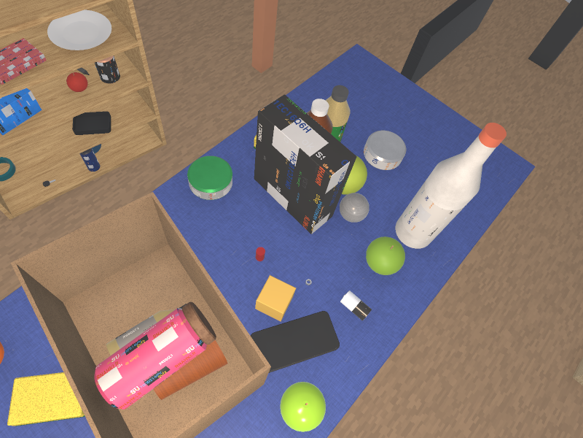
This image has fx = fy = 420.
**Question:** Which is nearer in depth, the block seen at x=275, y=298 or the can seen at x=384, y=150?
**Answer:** block

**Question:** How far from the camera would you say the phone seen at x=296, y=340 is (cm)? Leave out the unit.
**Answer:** 69.5

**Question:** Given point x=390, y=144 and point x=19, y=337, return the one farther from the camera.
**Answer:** point x=390, y=144

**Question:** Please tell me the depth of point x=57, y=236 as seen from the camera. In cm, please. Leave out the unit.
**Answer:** 173.0

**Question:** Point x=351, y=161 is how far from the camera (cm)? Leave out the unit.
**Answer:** 65.2

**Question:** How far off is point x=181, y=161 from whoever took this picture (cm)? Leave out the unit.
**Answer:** 197.0

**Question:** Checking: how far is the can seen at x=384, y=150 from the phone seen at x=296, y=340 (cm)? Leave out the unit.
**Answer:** 43.0

